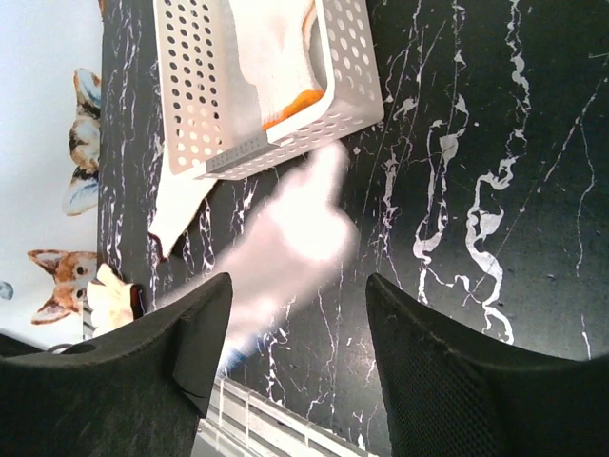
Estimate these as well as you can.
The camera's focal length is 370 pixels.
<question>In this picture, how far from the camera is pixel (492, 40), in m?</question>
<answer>0.249 m</answer>
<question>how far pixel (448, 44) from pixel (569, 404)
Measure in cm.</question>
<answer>28.4 cm</answer>
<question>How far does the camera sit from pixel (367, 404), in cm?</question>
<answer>31.6 cm</answer>
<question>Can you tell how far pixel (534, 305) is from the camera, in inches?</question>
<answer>9.2 in</answer>
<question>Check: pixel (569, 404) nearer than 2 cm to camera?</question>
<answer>No</answer>
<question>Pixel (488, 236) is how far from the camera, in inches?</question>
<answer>9.9 in</answer>
